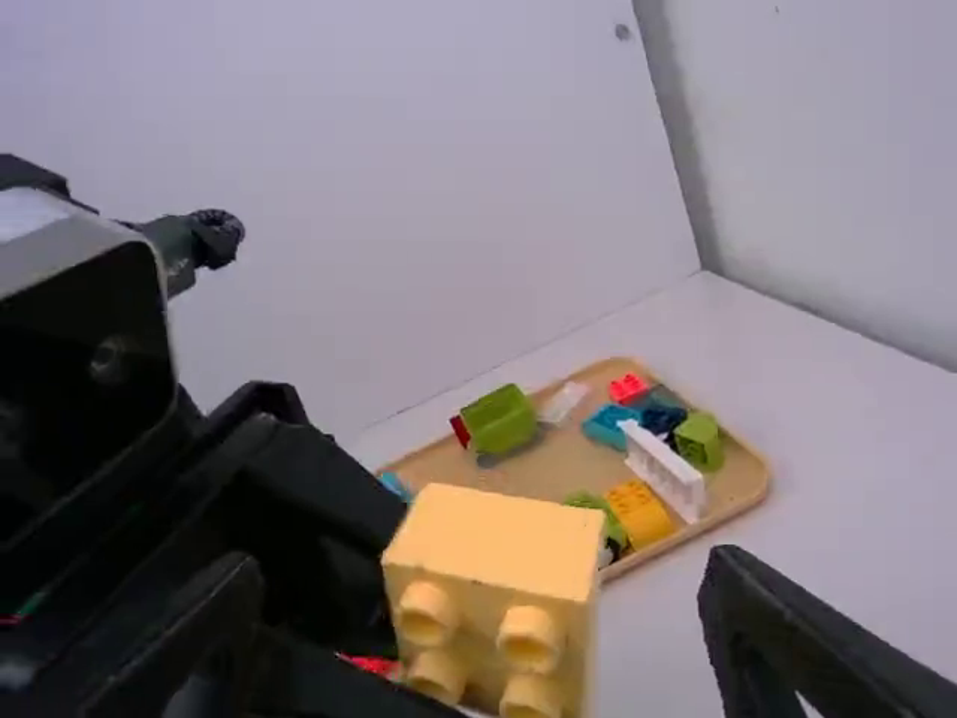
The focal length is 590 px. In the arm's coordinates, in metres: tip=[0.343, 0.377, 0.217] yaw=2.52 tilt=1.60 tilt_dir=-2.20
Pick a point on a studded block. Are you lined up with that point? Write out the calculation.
Studded block: pixel (494, 575)
Where the gripper would land if it went straight down: (484, 581)
Gap right in the image ≈ 0.004 m
Gap up in the image ≈ -0.007 m
Image right, in the arm's axes = (cos(yaw), sin(yaw)) = (cos(2.52), sin(2.52)) = (-0.813, 0.582)
Image up, in the arm's axes = (-sin(yaw), cos(yaw)) = (-0.582, -0.813)
Move = gap right × image right + gap up × image up = 0.004 × (-0.813, 0.582) + (-0.007) × (-0.582, -0.813) = (0.001, 0.008) m
Target = tip + move = (0.343, 0.377) + (0.001, 0.008) = (0.344, 0.385) m
Length of the move = √(0.001² + 0.008²) = 0.008 m
Lined up (within 0.02 m)? 0.008 < 0.02, so yes
